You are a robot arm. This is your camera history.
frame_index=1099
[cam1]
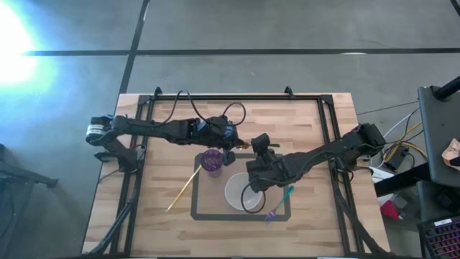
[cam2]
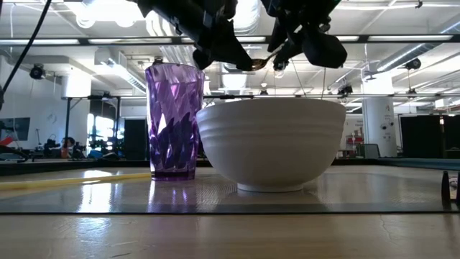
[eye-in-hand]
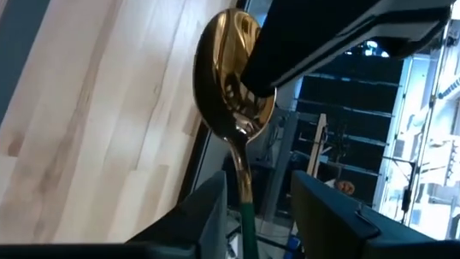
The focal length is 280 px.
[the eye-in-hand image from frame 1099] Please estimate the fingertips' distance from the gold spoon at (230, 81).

around 4.2 centimetres

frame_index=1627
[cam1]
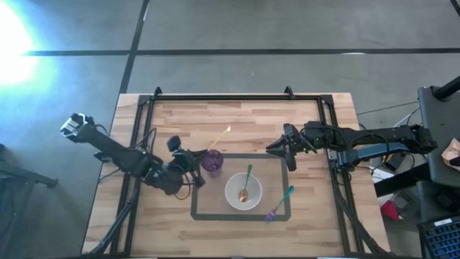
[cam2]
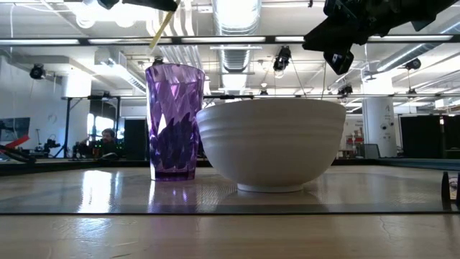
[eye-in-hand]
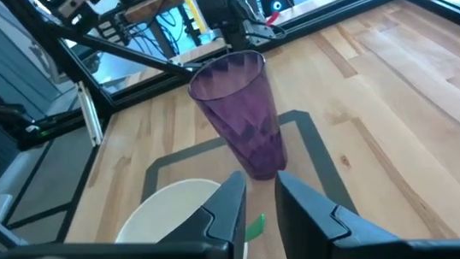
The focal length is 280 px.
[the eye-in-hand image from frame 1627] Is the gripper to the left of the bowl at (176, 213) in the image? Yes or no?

no

